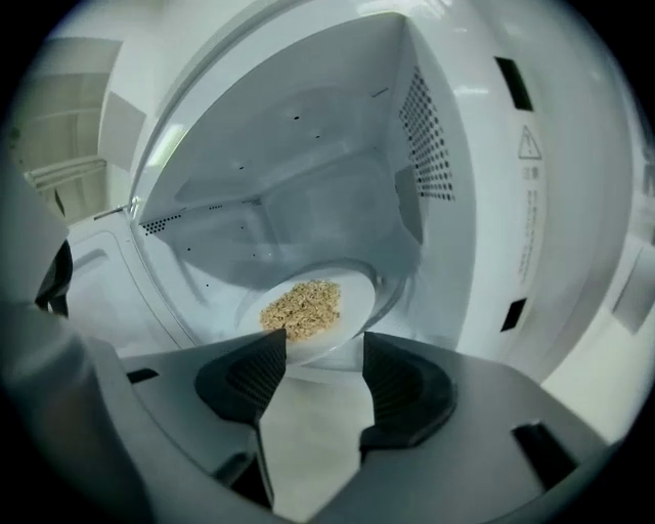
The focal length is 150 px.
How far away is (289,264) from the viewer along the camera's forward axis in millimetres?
367

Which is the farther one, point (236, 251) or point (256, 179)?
point (236, 251)

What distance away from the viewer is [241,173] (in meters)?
0.19

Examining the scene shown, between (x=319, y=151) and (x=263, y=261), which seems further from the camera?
(x=263, y=261)

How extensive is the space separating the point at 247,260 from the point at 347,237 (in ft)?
0.71

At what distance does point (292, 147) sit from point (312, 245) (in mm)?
208

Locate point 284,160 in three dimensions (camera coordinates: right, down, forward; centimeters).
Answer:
(-6.7, -15.3, 21.0)

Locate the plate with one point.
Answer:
(345, 291)

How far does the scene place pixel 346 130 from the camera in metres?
0.16

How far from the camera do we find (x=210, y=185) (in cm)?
17.3

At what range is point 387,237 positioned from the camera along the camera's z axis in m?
0.28

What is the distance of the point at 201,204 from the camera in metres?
0.20

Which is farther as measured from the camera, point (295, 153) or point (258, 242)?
point (258, 242)

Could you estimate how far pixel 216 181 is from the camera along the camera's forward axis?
0.17m

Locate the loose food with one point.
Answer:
(303, 306)

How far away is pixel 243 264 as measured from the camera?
294 millimetres

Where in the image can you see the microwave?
(307, 194)

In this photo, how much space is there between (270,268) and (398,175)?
312 millimetres

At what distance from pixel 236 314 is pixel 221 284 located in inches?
2.55

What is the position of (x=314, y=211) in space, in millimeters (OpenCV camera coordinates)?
(-27, -101, 316)
